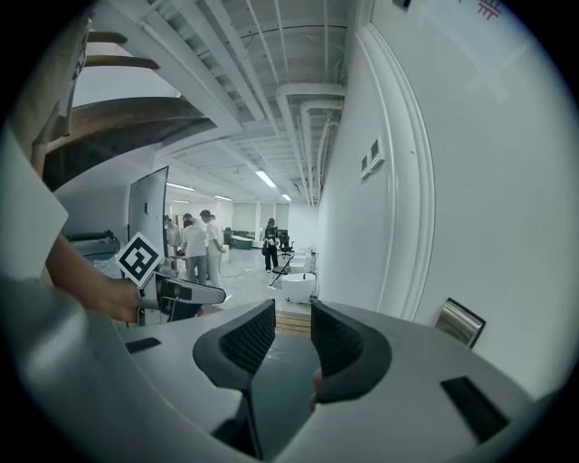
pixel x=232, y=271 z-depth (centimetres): 359
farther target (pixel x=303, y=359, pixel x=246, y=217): pixel x=246, y=217
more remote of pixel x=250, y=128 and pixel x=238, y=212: pixel x=238, y=212
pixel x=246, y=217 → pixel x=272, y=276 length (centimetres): 221
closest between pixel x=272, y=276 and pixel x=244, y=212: pixel x=272, y=276
